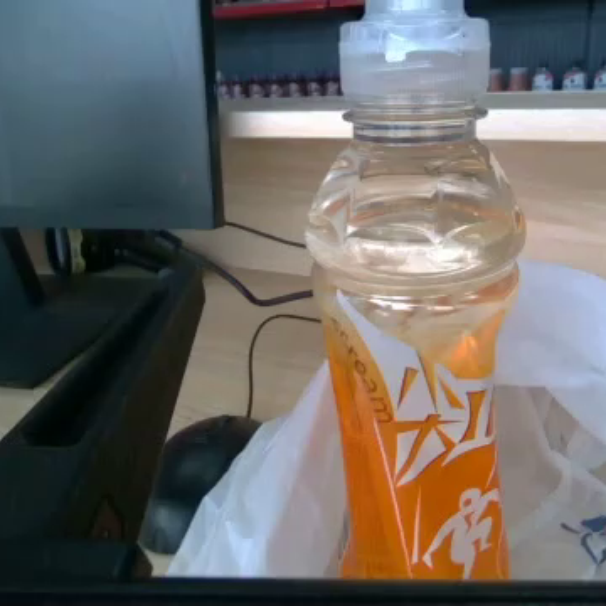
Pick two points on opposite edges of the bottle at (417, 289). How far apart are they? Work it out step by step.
Real span ≈ 5.4 cm
Edges: (315, 289), (514, 289)
Span in pixels = 514 − 315 = 199 px
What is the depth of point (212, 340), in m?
0.459
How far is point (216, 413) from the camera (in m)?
0.371
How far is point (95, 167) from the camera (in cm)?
40.0
